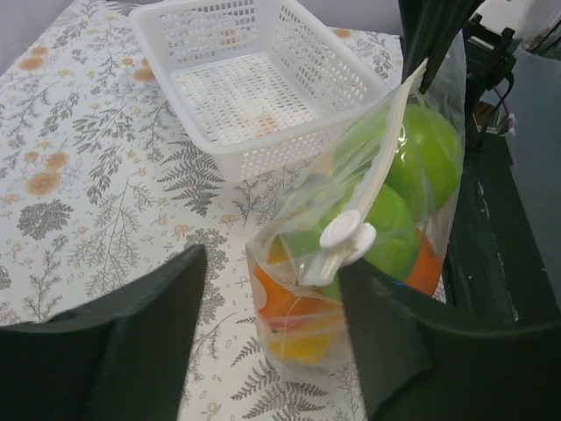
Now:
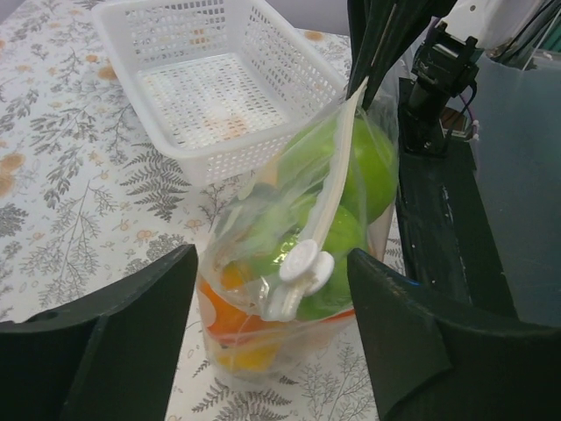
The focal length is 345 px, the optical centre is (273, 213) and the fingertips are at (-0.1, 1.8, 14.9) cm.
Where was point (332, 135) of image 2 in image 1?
[384, 117]
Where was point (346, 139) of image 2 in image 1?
[398, 118]
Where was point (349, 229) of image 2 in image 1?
[398, 210]
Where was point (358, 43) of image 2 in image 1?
[410, 26]
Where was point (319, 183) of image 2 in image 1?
[368, 162]
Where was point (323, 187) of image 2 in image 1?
[371, 164]
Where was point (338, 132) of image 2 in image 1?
[391, 113]
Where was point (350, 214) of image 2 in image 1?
[398, 195]
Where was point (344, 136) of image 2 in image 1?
[396, 116]
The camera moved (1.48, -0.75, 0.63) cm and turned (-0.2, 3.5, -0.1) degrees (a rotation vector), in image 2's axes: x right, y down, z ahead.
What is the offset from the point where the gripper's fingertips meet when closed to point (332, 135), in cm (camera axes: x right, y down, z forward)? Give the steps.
Same point in image 1: (384, 117)
Lens distortion: small
With the camera's turn undone = (384, 117) rotated by (0.2, -3.5, 0.1) degrees = (361, 118)
Parallax in x = 361 − 332 = 29 px
Pixels from centre = 361 − 273 = 88 px
Depth = (focal length × move right − pixels from centre × move ahead) / parallax = (345 × 1.48 − 88 × 0.63) / 29 = (510.6 − 55.44) / 29 = 455.16 / 29 = 15.7 cm
Right of the camera = (x − centre x) × depth / focal length = (332 − 273) × 15.7 / 345 = 2.7 cm
Down from the camera = (y − centre y) × depth / focal length = (135 − 213) × 15.7 / 345 = -3.5 cm
Offset = (right, down, depth) − fingertips = (2.7, -3.5, 15.7) − (-0.1, 1.8, 14.9) = (2.8, -5.3, 0.8) cm
Is that point where the fingertips would close? no
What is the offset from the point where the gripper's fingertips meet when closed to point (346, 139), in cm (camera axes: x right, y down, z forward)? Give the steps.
Same point in image 1: (398, 118)
Lens distortion: small
With the camera's turn undone = (398, 118) rotated by (0.2, -3.5, 0.1) degrees = (375, 119)
Parallax in x = 375 − 346 = 29 px
Pixels from centre = 375 − 273 = 102 px
Depth = (focal length × move right − pixels from centre × move ahead) / parallax = (345 × 1.48 − 102 × 0.63) / 29 = (510.6 − 64.26) / 29 = 446.34 / 29 = 15.4 cm
Right of the camera = (x − centre x) × depth / focal length = (346 − 273) × 15.4 / 345 = 3.3 cm
Down from the camera = (y − centre y) × depth / focal length = (139 − 213) × 15.4 / 345 = -3.3 cm
Offset = (right, down, depth) − fingertips = (3.3, -3.3, 15.4) − (-0.1, 1.8, 14.9) = (3.4, -5.1, 0.5) cm
Is that point where the fingertips would close? no
